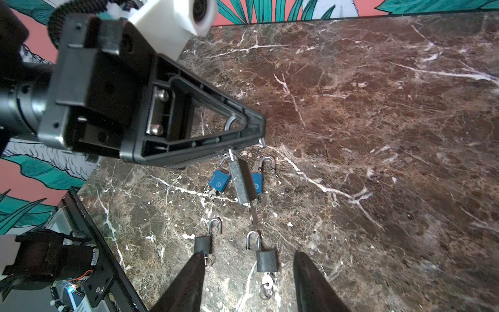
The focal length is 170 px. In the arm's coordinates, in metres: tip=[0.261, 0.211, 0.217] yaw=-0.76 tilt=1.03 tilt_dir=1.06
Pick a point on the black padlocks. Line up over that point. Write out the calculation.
Black padlocks: at (266, 260)
Where the gripper would land: (298, 264)
Error right in the image ≈ -0.045 m
Error up in the image ≈ 0.005 m
Image right, in the arm's axes = (cos(yaw), sin(yaw)) = (cos(-0.76), sin(-0.76)) = (0.725, -0.689)
Image up, in the arm's axes = (-sin(yaw), cos(yaw)) = (0.689, 0.725)
Move = error right × image right + error up × image up = -0.045 × (0.725, -0.689) + 0.005 × (0.689, 0.725) = (-0.029, 0.035) m
Goal = tip + move = (0.261, 0.211) + (-0.029, 0.035) = (0.232, 0.246) m
Distance to move = √((-0.029)² + 0.035²) = 0.045 m
Lined up already (within 0.02 m)? 0.045 ≥ 0.02, so no
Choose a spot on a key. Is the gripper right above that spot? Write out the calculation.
Key: at (253, 214)
Where the gripper would land: (298, 264)
Error right in the image ≈ -0.066 m
Error up in the image ≈ 0.074 m
Image right, in the arm's axes = (cos(yaw), sin(yaw)) = (cos(-0.76), sin(-0.76)) = (0.725, -0.689)
Image up, in the arm's axes = (-sin(yaw), cos(yaw)) = (0.689, 0.725)
Move = error right × image right + error up × image up = -0.066 × (0.725, -0.689) + 0.074 × (0.689, 0.725) = (0.003, 0.099) m
Goal = tip + move = (0.261, 0.211) + (0.003, 0.099) = (0.264, 0.310) m
Distance to move = √(0.003² + 0.099²) = 0.099 m
Lined up (within 0.02 m)? 0.099 ≥ 0.02, so no
